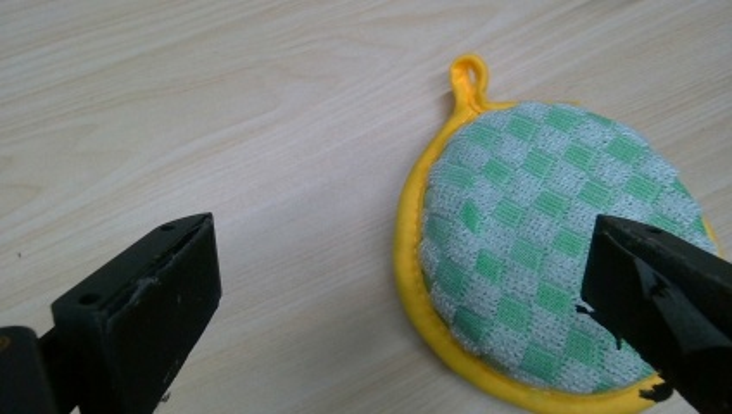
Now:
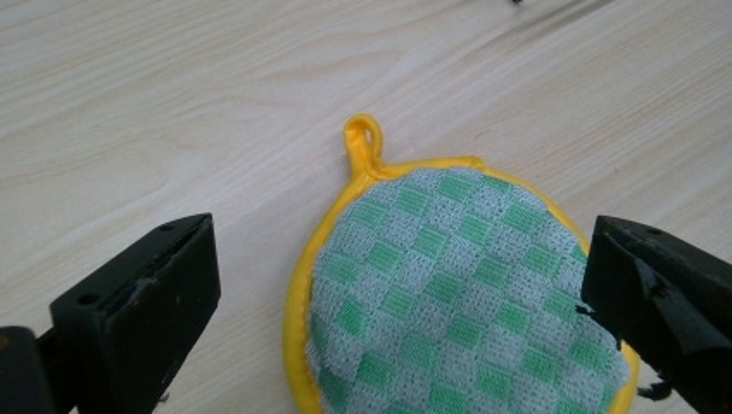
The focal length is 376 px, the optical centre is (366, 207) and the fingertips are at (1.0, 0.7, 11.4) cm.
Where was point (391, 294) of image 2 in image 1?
[501, 204]
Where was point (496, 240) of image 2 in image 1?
[599, 167]
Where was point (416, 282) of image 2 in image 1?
[525, 195]
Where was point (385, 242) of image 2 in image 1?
[497, 159]
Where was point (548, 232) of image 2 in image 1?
[649, 163]
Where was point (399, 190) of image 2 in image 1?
[509, 118]
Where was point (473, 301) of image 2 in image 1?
[578, 216]
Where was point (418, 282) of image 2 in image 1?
[527, 196]
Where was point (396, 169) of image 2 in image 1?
[498, 105]
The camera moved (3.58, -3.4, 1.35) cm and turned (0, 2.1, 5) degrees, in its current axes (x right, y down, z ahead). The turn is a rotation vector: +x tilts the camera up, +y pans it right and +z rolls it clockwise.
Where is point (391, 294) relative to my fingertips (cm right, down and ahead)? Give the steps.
Same point in image 1: (501, 204)
Lens distortion: small
Without the rotation = (501, 204) rotated by (0, -2.1, -5) degrees = (485, 193)
Parallax in y = 193 − 294 = -101 px
Pixels from centre = 193 − 207 = -14 px
Depth = (focal length × move down − pixels from centre × move ahead) / parallax = (376 × (-3.4) − (-14) × 1.35) / (-101) = (-1278.4 − (-18.9)) / (-101) = -1259.5 / (-101) = 12.5 cm
Right of the camera = (x − centre x) × depth / focal length = (391 − 366) × 12.5 / 376 = 0.8 cm
Down from the camera = (y − centre y) × depth / focal length = (294 − 207) × 12.5 / 376 = 2.9 cm
Offset = (right, down, depth) − fingertips = (0.8, 2.9, 12.5) − (1.0, 0.7, 11.4) = (-0.2, 2.2, 1.1) cm
Is that point where the fingertips would close? no
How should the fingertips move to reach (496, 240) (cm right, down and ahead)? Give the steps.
Same point in image 1: (599, 167)
Lens distortion: small
Without the rotation = (599, 167) rotated by (0, -2.1, -5) degrees = (576, 149)
Parallax in y = 149 − 240 = -91 px
Pixels from centre = 149 − 207 = -58 px
Depth = (focal length × move down − pixels from centre × move ahead) / parallax = (376 × (-3.4) − (-58) × 1.35) / (-91) = (-1278.4 − (-78.3)) / (-91) = -1200.1 / (-91) = 13.2 cm
Right of the camera = (x − centre x) × depth / focal length = (496 − 366) × 13.2 / 376 = 4.6 cm
Down from the camera = (y − centre y) × depth / focal length = (240 − 207) × 13.2 / 376 = 1.2 cm
Offset = (right, down, depth) − fingertips = (4.6, 1.2, 13.2) − (1.0, 0.7, 11.4) = (3.6, 0.5, 1.8) cm
Is that point where the fingertips would close? no
